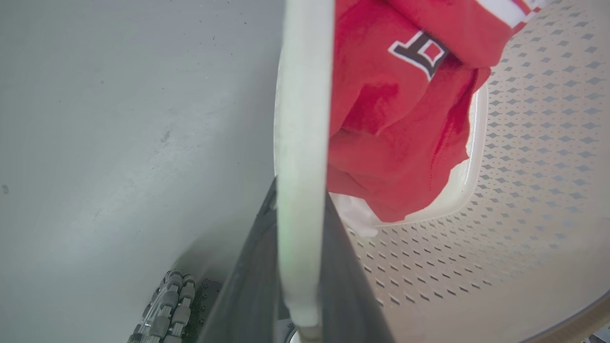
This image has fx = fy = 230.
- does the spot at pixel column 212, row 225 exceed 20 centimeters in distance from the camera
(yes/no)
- yes
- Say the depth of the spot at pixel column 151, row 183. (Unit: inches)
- About 14.8 inches from the camera.
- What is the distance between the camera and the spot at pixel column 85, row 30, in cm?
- I'd say 33.1 centimeters.
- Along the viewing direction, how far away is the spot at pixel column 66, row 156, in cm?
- It's roughly 34.1 centimeters from the lens.
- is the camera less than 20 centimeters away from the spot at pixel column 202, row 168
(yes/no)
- no
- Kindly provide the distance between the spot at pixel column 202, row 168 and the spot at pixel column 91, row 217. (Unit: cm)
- ~19.0 centimeters
